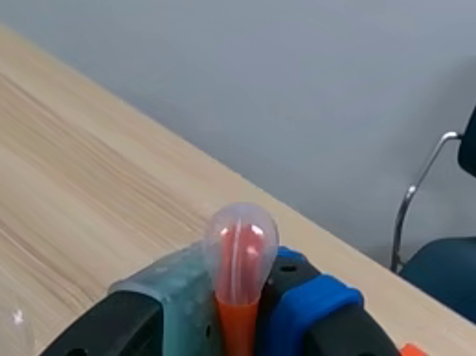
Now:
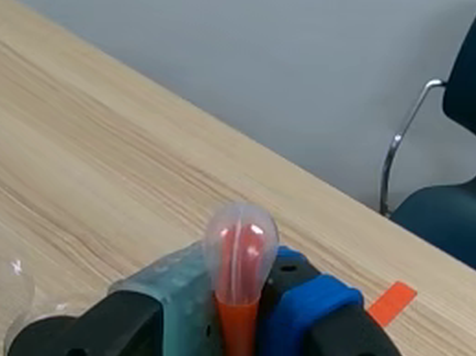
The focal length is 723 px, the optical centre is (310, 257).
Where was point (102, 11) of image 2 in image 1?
[120, 55]
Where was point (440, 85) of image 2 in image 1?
[455, 137]
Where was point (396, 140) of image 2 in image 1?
[410, 191]
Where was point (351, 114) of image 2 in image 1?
[366, 164]
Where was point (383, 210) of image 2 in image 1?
[394, 263]
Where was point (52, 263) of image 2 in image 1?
[54, 315]
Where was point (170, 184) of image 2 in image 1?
[178, 235]
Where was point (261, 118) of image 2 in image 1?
[276, 164]
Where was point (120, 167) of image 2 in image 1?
[129, 217]
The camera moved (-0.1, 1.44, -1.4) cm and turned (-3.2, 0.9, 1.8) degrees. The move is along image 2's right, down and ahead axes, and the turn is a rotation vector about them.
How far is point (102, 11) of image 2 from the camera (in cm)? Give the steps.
Match in image 1: (120, 55)
Lens distortion: small
Corrected for the turn = (120, 55) rotated by (3.2, -0.9, -1.8) degrees = (97, 16)
Shift in x = 97 - 102 = -5 px, too small to triangulate
Depth ≈ 108.2 cm
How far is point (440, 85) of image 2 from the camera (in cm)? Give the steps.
Match in image 1: (455, 137)
Lens distortion: small
Corrected for the turn = (455, 137) rotated by (3.2, -0.9, -1.8) degrees = (440, 91)
Shift in y = 91 - 85 = 6 px, too small to triangulate
Depth ≈ 108.0 cm
